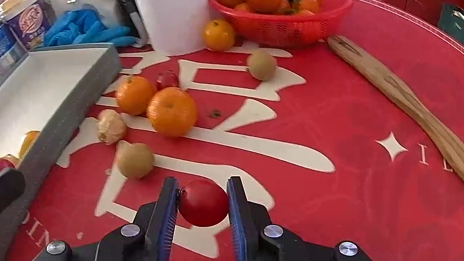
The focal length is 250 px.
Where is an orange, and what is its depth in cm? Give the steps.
Location: (172, 113)
Endpoints: (154, 95), (189, 129)
Apparent size = sqrt((189 - 154)**2 + (129 - 95)**2) = 49 px
True size ~ 3.7 cm
Depth = focal length * true size / apparent size = 250 * 3.7 / 49 = 18.9 cm
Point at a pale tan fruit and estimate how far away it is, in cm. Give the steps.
Location: (261, 64)
Endpoints: (249, 56), (274, 74)
Apparent size = sqrt((274 - 249)**2 + (74 - 56)**2) = 31 px
True size ~ 2.8 cm
Depth = focal length * true size / apparent size = 250 * 2.8 / 31 = 22.6 cm
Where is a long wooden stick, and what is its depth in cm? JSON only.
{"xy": [399, 90], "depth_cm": 17.2}
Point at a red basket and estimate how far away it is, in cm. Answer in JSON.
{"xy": [267, 30], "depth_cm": 22.2}
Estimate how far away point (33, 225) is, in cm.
16.4
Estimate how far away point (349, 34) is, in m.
0.249
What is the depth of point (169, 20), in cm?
24.4
